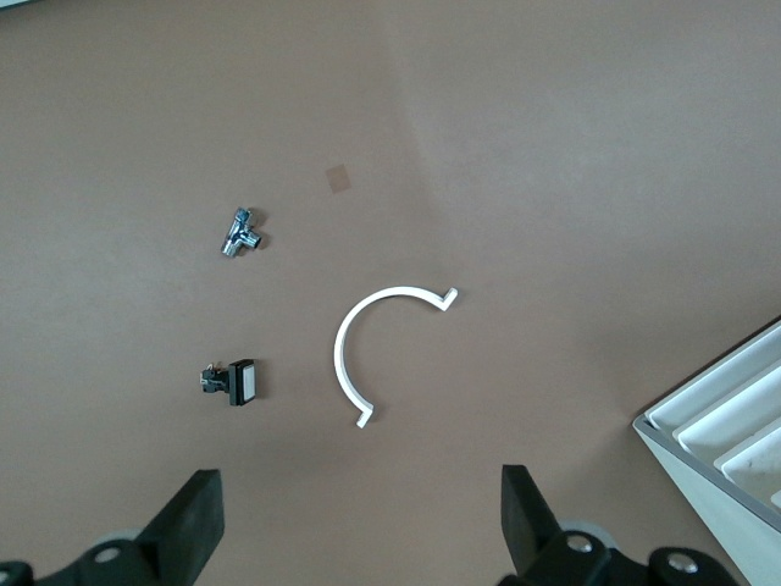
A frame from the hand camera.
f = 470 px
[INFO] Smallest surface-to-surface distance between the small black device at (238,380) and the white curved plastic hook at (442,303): 99 mm
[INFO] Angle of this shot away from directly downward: 4°
